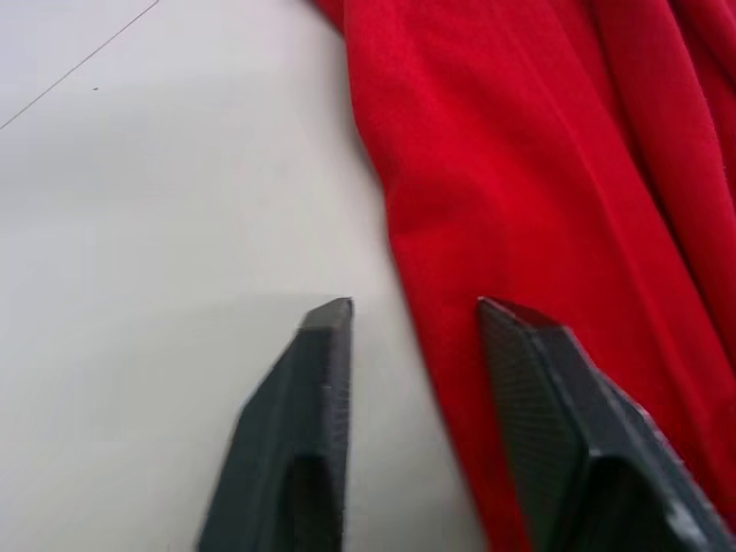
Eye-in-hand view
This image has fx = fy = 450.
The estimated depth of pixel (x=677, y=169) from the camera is 11 cm.
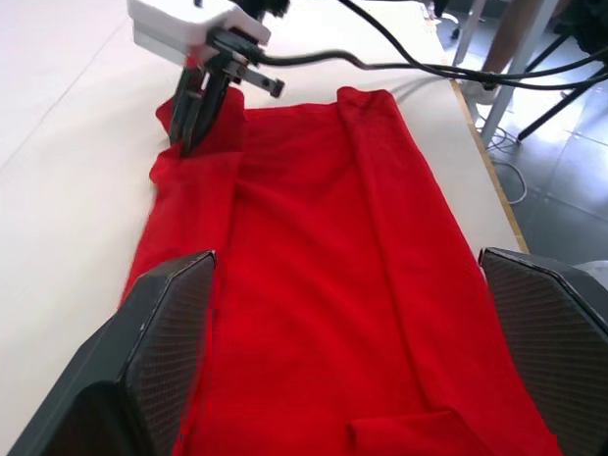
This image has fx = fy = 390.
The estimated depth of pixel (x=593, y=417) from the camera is 6 cm.
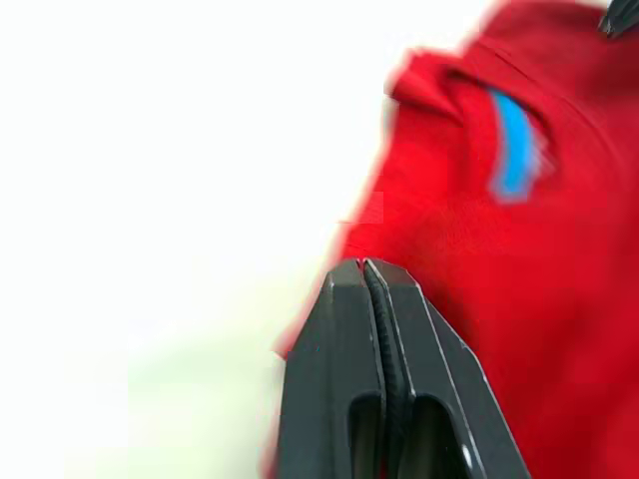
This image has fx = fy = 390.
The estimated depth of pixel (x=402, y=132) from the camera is 17 cm.
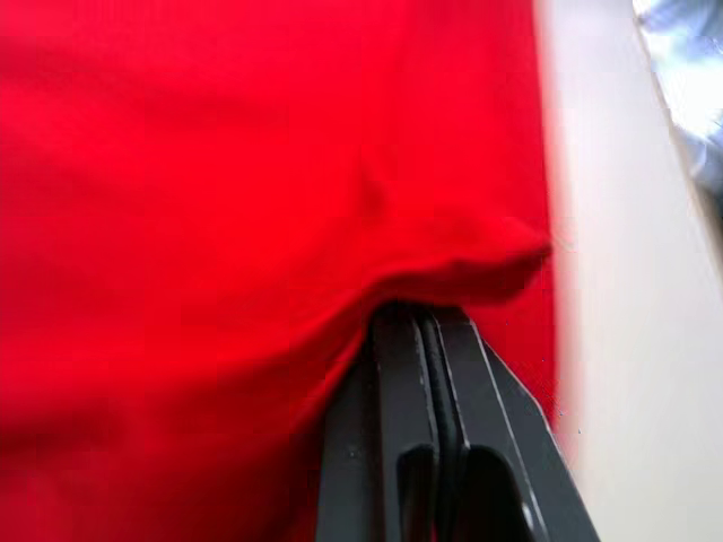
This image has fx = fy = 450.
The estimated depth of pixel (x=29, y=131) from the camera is 12 cm.
